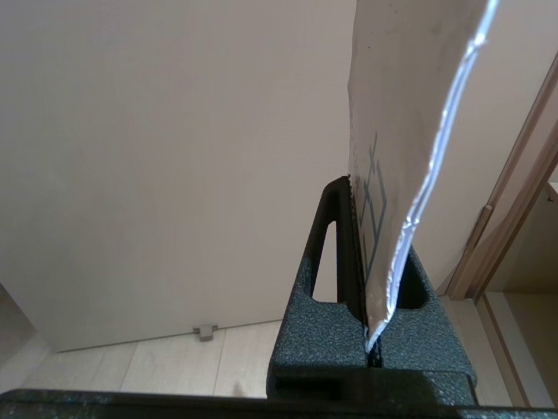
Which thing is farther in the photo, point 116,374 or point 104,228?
point 116,374

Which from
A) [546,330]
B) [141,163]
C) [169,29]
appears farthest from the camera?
[546,330]

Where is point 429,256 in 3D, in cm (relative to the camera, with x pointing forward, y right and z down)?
(79.6, 33.3, 10.5)

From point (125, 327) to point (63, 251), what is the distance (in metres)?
0.245

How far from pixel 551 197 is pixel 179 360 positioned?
0.802 metres

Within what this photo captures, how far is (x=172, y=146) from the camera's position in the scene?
538 mm

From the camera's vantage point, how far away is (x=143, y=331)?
828 millimetres

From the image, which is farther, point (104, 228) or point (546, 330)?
point (546, 330)

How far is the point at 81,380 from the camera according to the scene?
2.627 ft

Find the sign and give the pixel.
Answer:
(402,117)

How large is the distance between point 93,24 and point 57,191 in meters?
0.251

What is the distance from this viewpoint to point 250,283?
76.6cm

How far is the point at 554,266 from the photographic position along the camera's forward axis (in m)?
0.765

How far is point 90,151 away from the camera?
529 mm

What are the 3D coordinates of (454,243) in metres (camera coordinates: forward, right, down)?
(0.769, 0.380, 0.073)

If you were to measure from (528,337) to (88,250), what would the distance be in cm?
91.6

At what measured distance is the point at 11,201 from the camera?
568mm

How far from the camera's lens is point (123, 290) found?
0.729m
